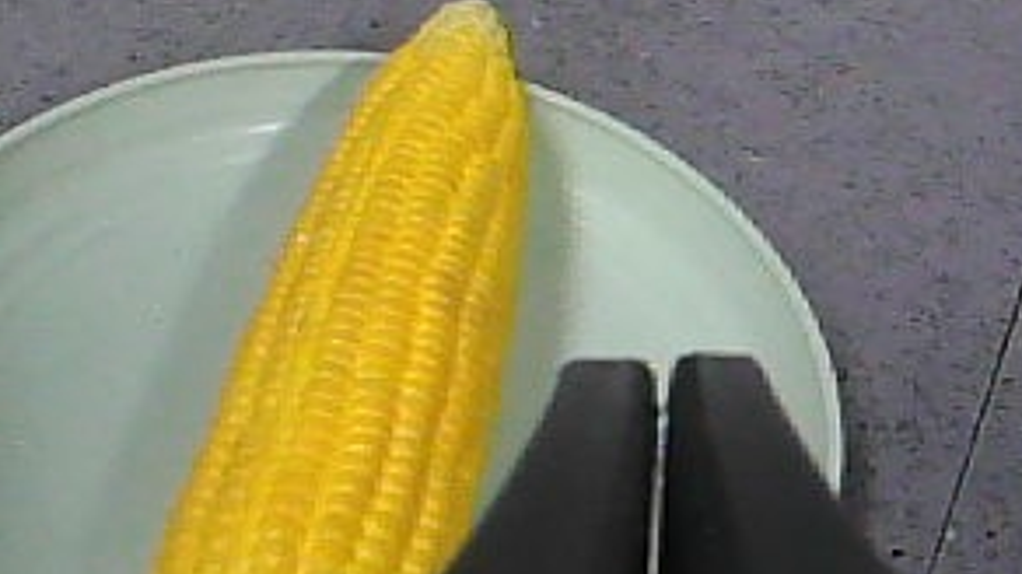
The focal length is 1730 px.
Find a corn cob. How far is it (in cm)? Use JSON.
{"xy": [323, 512], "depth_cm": 28.6}
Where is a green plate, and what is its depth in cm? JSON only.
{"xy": [26, 344], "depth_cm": 35.1}
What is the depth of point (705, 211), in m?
0.400
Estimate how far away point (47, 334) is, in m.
0.354
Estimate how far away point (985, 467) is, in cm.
38.8
